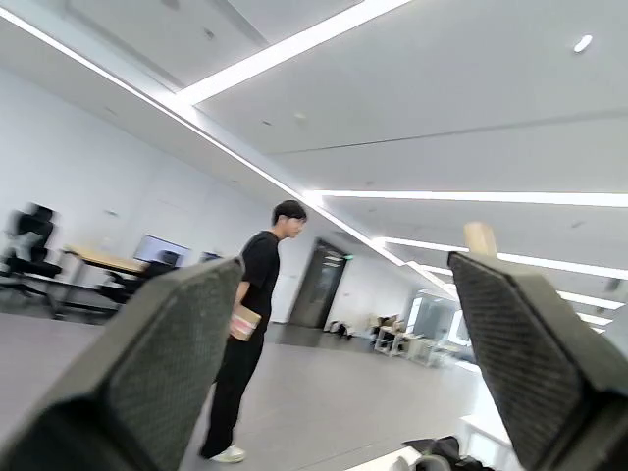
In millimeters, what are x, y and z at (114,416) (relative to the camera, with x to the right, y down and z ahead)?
(-35, 27, 48)

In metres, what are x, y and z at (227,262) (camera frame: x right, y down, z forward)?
(-0.031, 0.003, 0.088)

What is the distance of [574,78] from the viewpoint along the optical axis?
5.768 ft

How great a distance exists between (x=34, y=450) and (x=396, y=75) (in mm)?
2489

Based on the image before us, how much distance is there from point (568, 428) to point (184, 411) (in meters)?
0.074

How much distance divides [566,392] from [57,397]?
0.262 ft

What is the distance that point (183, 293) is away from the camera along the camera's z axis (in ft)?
0.212

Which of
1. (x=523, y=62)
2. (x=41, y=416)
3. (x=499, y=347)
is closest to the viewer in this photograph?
(x=41, y=416)

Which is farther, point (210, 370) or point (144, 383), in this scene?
point (210, 370)

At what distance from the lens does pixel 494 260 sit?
0.254 feet

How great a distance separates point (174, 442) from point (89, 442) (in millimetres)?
19

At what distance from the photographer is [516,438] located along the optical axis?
6.3cm

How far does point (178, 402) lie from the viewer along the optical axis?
6.3 cm

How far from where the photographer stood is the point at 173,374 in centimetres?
6.2

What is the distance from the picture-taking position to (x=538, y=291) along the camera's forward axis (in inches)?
2.43

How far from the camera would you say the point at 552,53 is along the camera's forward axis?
1.670 meters

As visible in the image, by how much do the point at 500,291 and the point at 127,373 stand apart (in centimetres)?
7.5

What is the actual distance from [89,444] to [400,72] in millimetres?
2471

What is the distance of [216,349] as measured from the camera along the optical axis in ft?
0.263

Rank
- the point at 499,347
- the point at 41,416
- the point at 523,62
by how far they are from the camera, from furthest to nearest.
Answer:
the point at 523,62 > the point at 499,347 > the point at 41,416

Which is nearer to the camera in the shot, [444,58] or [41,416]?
[41,416]

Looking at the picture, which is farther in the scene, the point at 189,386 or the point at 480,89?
the point at 480,89

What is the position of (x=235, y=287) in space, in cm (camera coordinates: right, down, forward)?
(-3.0, 1.1, 9.2)
